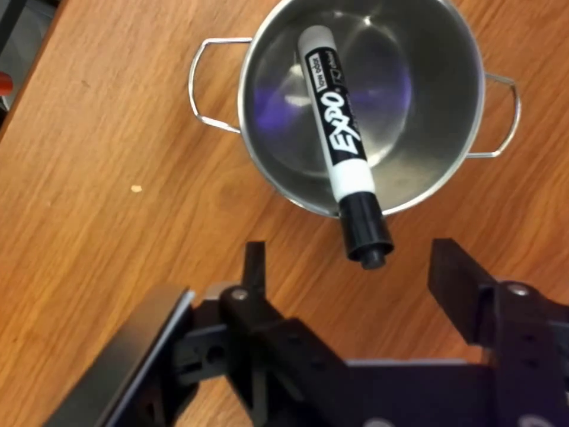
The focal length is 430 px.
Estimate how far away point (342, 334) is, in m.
0.268
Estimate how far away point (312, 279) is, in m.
0.259
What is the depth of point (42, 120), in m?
0.231
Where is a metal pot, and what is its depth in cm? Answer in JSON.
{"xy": [405, 40], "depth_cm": 20.5}
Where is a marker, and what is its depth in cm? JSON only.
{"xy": [352, 185], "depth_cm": 17.0}
